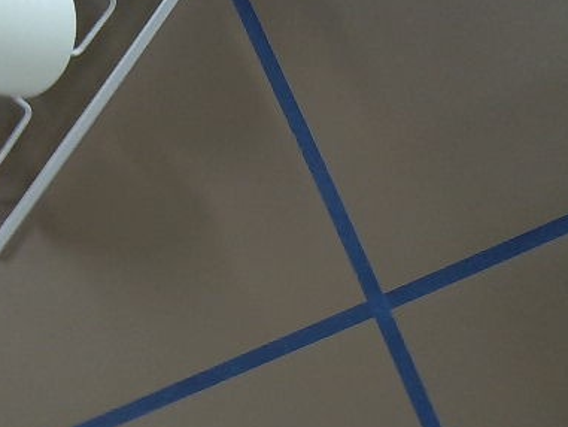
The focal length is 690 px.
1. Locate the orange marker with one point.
Can't see any orange marker.
2. How far back from the lens is point column 528, row 269? (Unit: cm)
38.7 centimeters.
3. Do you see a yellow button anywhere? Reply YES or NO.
NO.
4. what is distance of the cup rack to the camera
(Unit: cm)
41.8 centimeters.
